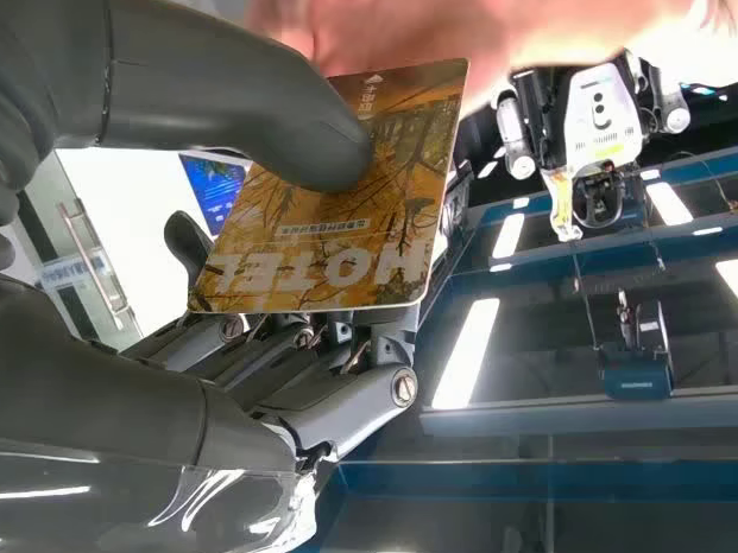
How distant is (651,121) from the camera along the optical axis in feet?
6.620

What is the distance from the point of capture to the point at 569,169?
2.040 metres

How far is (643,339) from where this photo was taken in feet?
7.025

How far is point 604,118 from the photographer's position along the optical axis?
193.2cm

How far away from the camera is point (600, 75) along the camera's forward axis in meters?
1.897

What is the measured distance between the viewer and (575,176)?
208.7cm

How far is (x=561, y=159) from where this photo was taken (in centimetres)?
204.1
